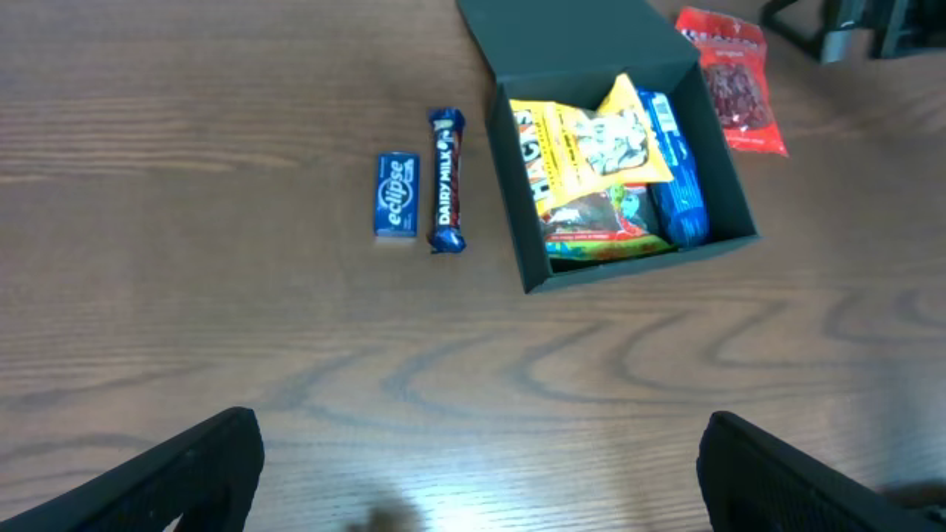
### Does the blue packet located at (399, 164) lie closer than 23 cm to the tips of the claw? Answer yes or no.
no

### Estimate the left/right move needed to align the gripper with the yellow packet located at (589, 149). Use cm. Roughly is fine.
10 cm right.

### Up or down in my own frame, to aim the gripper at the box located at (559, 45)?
For pointing at the box located at (559, 45), the required vertical shift in the tool frame is up.

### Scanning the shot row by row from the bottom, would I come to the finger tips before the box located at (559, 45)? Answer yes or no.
Yes.

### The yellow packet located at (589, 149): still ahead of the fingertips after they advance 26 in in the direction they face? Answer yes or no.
no

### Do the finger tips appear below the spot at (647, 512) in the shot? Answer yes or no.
No.

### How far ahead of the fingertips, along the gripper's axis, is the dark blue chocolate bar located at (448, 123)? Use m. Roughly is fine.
0.41 m ahead.

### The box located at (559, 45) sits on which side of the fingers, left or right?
Right!

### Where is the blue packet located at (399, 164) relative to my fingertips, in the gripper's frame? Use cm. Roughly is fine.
Move the gripper 7 cm left, 4 cm down and 38 cm forward.

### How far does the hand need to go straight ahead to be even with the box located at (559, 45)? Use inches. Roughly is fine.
Estimated 17 in.

